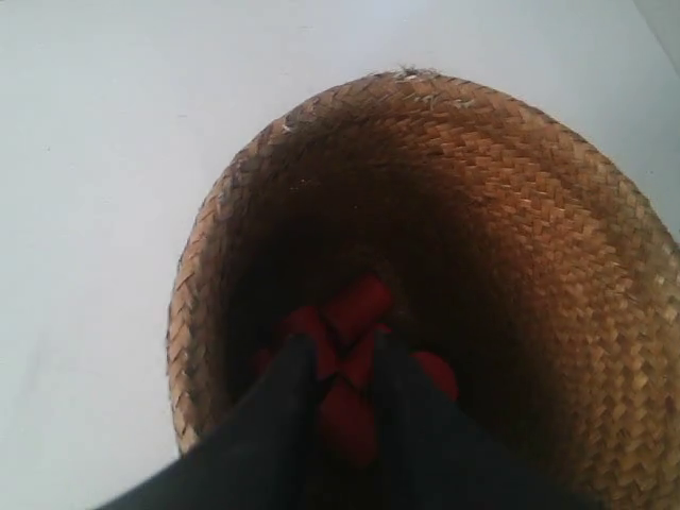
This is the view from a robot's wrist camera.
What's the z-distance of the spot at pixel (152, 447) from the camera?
About 0.383 meters.
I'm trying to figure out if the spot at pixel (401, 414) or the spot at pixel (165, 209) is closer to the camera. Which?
The spot at pixel (401, 414), I think.
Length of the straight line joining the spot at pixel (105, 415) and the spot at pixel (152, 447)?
approx 0.041 meters
